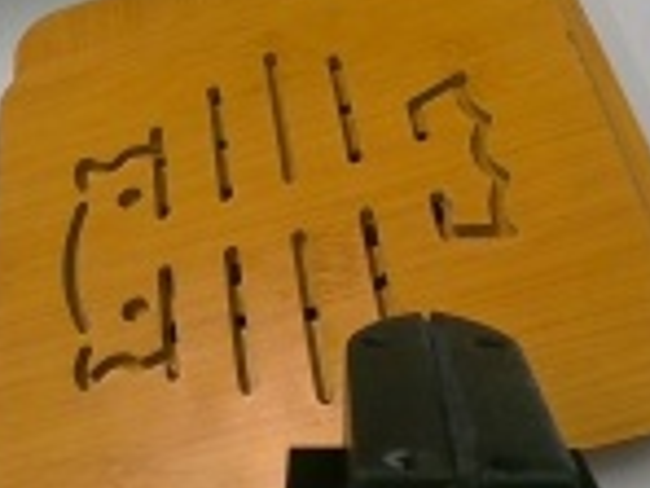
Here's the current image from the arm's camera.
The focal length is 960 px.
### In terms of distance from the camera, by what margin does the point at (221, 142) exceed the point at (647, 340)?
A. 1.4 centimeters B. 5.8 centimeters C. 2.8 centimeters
B. 5.8 centimeters

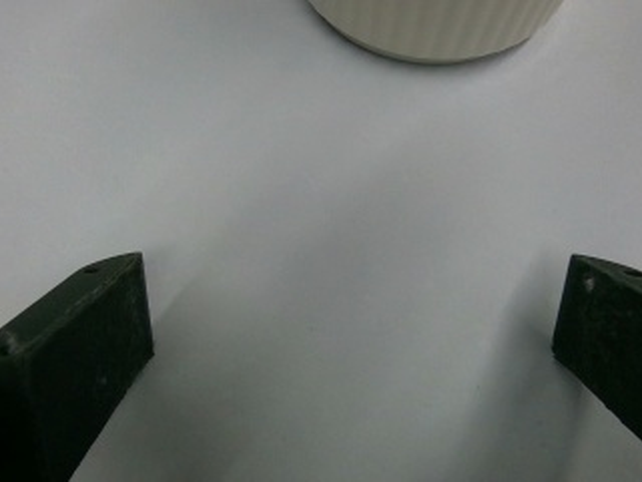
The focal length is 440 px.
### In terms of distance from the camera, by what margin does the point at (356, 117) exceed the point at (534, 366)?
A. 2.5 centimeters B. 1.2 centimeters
A. 2.5 centimeters

